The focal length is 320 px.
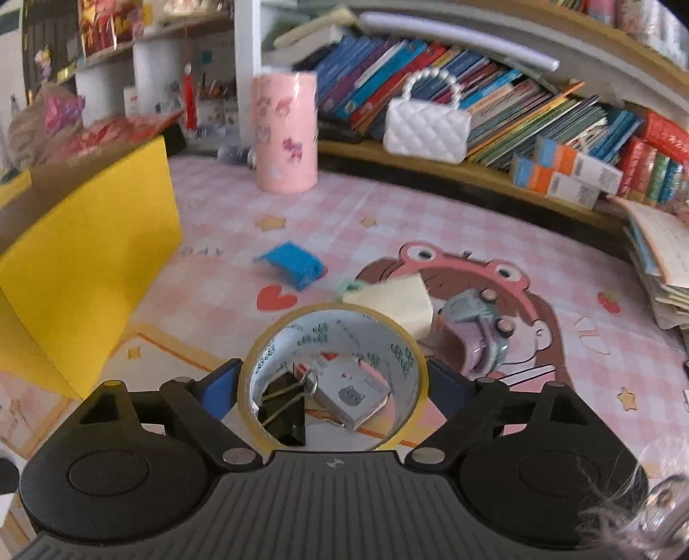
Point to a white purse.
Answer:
(426, 127)

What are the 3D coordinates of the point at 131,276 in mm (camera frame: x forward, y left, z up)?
(233, 169, 8)

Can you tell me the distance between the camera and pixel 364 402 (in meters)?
0.171

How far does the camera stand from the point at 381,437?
171 millimetres

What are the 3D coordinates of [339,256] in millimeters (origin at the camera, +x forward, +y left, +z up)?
(310, -7, 28)

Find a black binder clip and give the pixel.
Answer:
[283, 409]

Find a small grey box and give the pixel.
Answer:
[351, 394]

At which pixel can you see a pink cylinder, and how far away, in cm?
(283, 133), 36.5 cm

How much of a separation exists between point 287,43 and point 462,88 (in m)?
0.297

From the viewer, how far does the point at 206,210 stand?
15.09 inches

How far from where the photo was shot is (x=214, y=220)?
361 mm

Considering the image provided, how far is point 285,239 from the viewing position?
1.086ft

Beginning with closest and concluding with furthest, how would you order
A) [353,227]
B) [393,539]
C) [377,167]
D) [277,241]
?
[393,539], [277,241], [353,227], [377,167]

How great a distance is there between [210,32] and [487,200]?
2.759 ft

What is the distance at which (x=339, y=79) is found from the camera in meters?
0.471

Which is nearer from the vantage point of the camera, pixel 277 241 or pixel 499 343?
pixel 499 343

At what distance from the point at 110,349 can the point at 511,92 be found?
1.931 feet

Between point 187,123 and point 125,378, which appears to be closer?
point 125,378

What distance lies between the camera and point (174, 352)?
0.696 ft

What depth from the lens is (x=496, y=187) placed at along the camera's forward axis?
41.1 cm

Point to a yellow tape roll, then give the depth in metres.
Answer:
[336, 327], 0.155 metres

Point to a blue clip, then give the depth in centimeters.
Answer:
(293, 265), 26.1 centimeters

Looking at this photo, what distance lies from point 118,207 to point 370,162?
38.6 centimetres
